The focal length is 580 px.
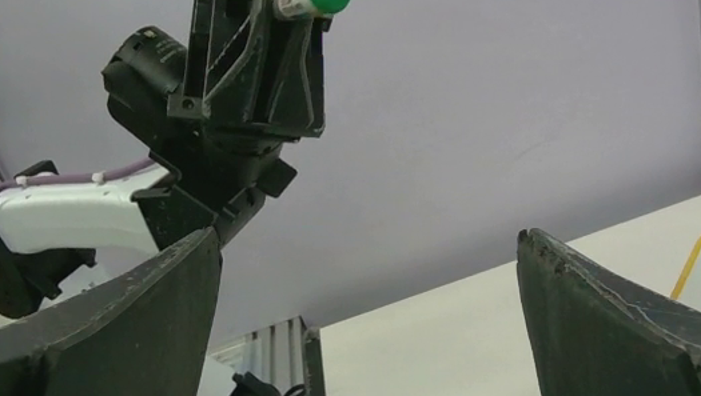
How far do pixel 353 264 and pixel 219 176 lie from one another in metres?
0.54

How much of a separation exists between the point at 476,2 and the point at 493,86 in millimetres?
122

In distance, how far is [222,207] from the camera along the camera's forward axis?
15.74 inches

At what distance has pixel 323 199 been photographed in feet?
2.81

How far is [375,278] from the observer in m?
0.92

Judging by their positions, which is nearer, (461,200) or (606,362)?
(606,362)

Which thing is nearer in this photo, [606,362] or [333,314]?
[606,362]

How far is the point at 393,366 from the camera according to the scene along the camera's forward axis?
766mm

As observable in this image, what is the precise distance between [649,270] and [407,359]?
0.35 meters

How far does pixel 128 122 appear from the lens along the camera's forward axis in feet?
1.29

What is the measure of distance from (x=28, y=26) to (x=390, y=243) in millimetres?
569

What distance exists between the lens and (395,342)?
31.76 inches

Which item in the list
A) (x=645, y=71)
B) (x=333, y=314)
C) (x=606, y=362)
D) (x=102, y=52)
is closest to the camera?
(x=606, y=362)

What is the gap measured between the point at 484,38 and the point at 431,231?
0.994 ft

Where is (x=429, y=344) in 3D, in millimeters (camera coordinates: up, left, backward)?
(-197, -107, -780)

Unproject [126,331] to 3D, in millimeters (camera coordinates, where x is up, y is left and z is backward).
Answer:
(-21, 35, -93)

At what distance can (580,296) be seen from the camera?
102mm

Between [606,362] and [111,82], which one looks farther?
[111,82]

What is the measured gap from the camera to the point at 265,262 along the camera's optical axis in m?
0.89

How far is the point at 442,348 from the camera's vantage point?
0.77 metres

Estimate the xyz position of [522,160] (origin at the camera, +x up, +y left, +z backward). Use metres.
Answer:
(0.057, -0.264, -0.869)

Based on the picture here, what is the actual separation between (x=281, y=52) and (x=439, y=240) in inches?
27.53

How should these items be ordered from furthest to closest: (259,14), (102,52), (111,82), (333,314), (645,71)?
1. (333,314)
2. (645,71)
3. (102,52)
4. (111,82)
5. (259,14)
